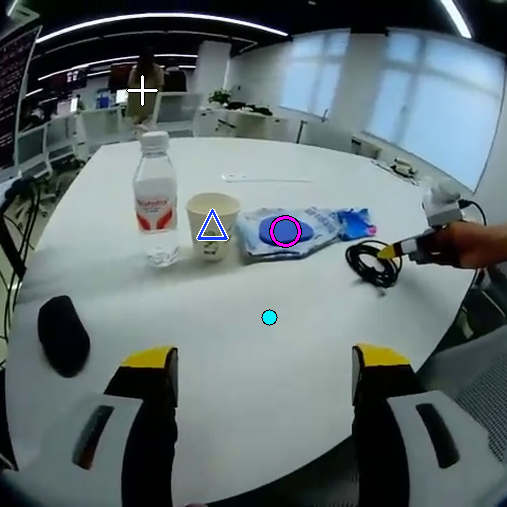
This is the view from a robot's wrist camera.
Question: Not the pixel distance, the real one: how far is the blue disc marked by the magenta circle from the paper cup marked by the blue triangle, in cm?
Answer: 16.1

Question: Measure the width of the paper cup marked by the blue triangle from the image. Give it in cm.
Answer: 5.9

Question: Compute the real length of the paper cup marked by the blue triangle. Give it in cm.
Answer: 9.7

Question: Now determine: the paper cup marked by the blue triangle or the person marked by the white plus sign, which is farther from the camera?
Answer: person

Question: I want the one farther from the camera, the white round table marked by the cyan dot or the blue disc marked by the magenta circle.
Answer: blue disc

